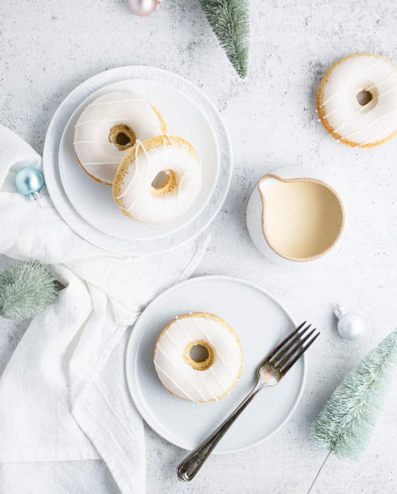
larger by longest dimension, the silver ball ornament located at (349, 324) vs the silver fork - The silver fork
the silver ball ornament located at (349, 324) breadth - 25 millimeters
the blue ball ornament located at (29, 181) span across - 26 millimeters
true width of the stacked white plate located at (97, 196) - 172 millimeters
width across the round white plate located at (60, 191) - 173 millimeters
